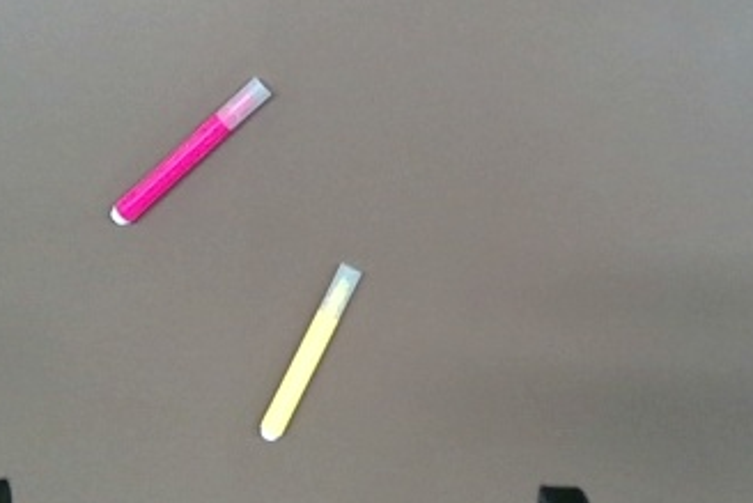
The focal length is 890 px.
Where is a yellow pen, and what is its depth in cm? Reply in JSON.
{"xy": [324, 322], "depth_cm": 60.2}
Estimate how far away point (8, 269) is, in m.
0.602
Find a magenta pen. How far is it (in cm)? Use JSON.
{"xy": [216, 127], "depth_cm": 58.1}
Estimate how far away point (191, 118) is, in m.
0.587
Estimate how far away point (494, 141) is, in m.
0.586
